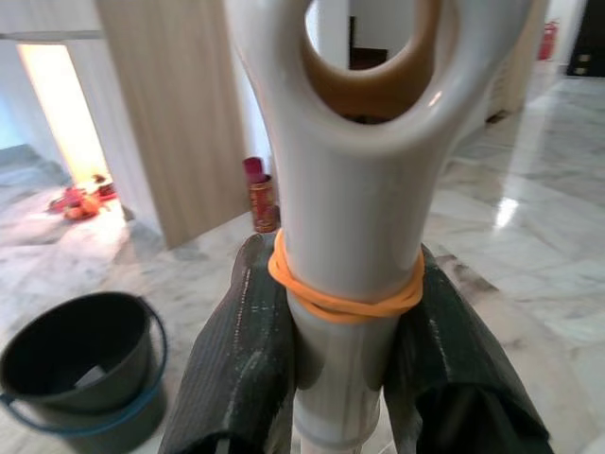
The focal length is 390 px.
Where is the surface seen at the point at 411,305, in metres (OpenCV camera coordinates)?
(0.016, 0.013, 0.060)

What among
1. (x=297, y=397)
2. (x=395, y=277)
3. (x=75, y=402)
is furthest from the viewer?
(x=75, y=402)

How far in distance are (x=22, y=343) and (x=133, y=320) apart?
22.3cm

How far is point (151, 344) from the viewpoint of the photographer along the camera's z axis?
0.88 metres

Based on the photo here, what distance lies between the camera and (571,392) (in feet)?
3.01

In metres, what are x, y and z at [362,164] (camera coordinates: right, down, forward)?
(0.009, -0.010, 0.062)

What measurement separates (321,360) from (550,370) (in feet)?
3.71

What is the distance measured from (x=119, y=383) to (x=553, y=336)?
1.09m

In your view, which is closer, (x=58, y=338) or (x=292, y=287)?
(x=292, y=287)

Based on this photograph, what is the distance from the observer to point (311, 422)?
0.09 meters

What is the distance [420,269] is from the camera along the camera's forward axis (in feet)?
0.22

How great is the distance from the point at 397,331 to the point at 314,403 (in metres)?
0.03

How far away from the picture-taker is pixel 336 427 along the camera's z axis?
0.09 metres

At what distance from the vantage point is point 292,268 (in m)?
0.06

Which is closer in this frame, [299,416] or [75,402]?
[299,416]

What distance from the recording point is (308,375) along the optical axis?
0.07 m

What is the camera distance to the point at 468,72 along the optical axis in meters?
0.06

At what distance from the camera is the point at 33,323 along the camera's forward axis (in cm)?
85.5

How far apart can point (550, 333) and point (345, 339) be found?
1219 millimetres

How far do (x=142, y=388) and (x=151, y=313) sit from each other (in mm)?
164

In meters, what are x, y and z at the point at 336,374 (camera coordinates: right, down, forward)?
(0.005, 0.028, 0.072)

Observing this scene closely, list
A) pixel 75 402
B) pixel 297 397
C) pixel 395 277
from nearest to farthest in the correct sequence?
pixel 395 277, pixel 297 397, pixel 75 402

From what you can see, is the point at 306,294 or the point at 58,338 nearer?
the point at 306,294
